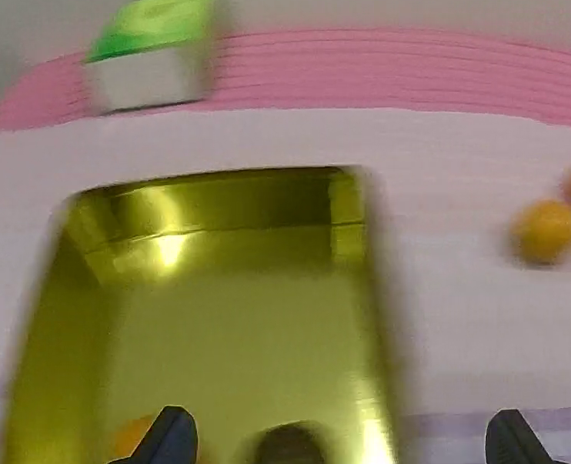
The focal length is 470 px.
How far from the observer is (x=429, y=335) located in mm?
233

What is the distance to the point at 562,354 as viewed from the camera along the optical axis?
0.708ft

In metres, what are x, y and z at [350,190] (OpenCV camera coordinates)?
(0.035, -0.023, 0.256)

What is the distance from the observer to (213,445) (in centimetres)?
20.5

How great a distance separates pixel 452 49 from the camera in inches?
16.62

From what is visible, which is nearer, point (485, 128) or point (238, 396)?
point (238, 396)

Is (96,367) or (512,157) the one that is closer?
(96,367)

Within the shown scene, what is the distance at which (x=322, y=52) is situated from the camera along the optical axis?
430mm

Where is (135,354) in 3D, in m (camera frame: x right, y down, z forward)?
(-0.082, 0.064, 0.240)

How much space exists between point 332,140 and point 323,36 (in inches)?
6.72

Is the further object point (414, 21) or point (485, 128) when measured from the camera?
point (414, 21)

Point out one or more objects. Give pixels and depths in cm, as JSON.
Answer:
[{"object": "gold tray", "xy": [215, 305], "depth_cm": 25.5}]

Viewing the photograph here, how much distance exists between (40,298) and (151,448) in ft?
0.527

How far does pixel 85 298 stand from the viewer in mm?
261

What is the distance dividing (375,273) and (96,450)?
6.50 inches

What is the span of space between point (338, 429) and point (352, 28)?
39.7 cm

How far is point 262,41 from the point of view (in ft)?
1.490

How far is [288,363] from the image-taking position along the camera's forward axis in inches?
9.04
